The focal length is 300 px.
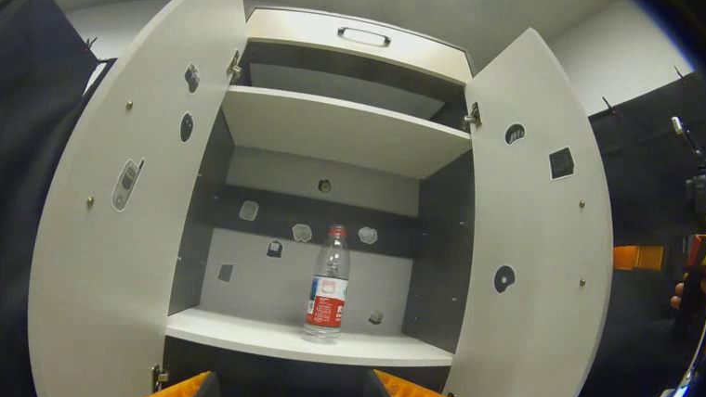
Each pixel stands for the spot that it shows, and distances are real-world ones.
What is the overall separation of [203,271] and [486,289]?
1.857 feet

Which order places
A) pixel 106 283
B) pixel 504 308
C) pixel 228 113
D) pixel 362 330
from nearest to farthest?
pixel 106 283, pixel 504 308, pixel 228 113, pixel 362 330

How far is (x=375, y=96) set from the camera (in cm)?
69.8

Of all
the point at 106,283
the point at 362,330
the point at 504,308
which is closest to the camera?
the point at 106,283

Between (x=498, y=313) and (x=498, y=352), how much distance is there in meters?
0.063

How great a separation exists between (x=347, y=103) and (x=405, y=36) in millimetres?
283

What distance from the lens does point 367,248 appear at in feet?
2.298

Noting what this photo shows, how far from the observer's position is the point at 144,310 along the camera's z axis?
25.3 centimetres

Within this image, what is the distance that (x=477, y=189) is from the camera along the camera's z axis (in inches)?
19.96

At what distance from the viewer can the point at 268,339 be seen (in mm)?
406

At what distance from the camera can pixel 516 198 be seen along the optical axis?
397 millimetres

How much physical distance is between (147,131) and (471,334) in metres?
0.525

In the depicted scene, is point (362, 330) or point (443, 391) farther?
point (362, 330)

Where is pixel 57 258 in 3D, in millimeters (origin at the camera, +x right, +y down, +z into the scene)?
(-190, 38, 117)

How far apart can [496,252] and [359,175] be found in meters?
0.431

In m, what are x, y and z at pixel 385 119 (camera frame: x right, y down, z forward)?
(0.064, -0.168, 0.538)

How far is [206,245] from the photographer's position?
22.73 inches

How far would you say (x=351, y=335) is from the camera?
0.569 meters

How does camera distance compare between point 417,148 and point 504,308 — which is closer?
point 504,308

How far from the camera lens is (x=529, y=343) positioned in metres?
0.278

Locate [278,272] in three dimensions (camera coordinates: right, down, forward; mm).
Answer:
(-167, 189, 636)

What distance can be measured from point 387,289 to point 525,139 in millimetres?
500
